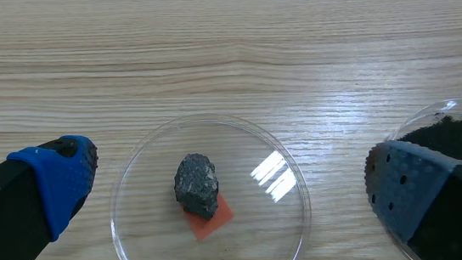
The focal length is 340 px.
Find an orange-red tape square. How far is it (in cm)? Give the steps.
Position in the image: (217, 218)
Edge pixels: (190, 227), (229, 207)
Size in the image = √((229 − 190)² + (227 − 207)²) = 44 px
Real size ≈ 2.2 cm
Distance = focal length × real size / size in the image = 340 × 2.2 / 44 = 17.0 cm
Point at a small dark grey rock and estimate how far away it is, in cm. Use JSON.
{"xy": [198, 184], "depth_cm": 15.1}
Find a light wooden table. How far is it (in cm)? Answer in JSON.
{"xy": [174, 8], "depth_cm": 21.3}
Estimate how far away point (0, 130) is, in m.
0.19
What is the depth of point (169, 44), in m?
0.20
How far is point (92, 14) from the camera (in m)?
0.21
